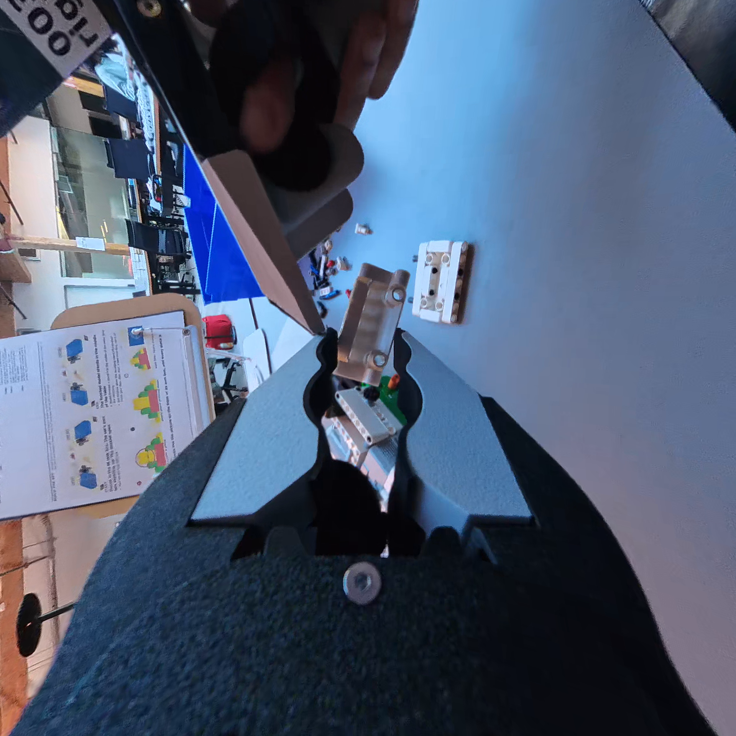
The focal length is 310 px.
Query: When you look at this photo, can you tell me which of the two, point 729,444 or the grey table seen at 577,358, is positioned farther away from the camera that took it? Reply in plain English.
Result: The grey table seen at 577,358 is more distant.
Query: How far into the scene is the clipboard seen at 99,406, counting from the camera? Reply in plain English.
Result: Maybe 49.5cm.
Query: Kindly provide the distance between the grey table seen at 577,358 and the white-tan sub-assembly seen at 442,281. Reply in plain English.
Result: 10.1cm or so.
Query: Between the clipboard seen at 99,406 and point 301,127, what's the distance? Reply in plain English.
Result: They're about 57.7cm apart.
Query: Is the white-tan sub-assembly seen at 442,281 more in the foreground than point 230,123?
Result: No.
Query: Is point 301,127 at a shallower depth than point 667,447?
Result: Yes.
